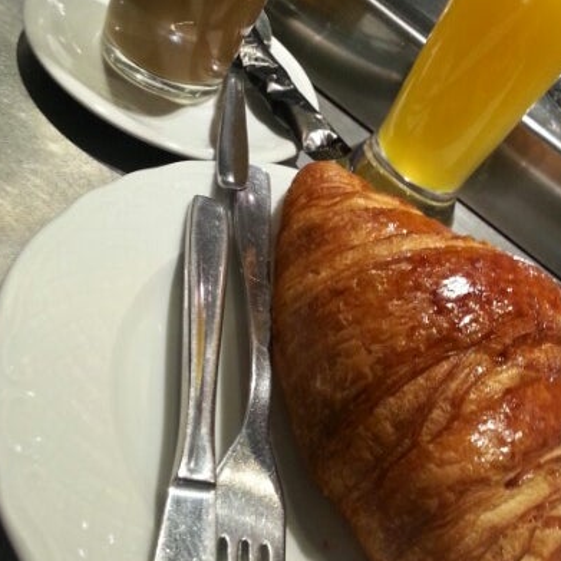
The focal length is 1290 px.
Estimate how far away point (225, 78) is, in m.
0.525
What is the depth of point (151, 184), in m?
0.441
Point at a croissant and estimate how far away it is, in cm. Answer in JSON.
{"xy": [432, 403], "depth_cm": 39.8}
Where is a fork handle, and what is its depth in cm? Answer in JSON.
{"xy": [257, 291], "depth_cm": 44.0}
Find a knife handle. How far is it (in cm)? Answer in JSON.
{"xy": [203, 333], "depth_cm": 40.4}
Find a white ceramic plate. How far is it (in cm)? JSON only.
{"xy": [112, 96], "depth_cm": 48.7}
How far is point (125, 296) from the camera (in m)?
0.408
